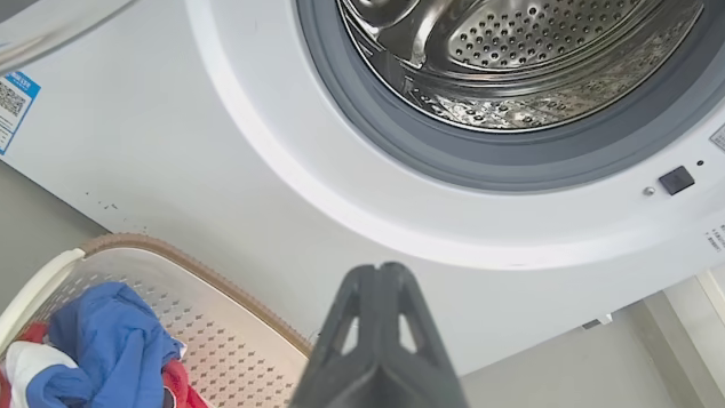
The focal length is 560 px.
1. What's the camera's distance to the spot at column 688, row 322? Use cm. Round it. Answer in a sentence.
That's 180 centimeters.
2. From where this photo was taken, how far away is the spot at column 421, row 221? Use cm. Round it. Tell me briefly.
54 centimeters or so.
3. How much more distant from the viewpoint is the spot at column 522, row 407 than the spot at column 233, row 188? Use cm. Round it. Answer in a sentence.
The spot at column 522, row 407 is farther by 49 centimeters.
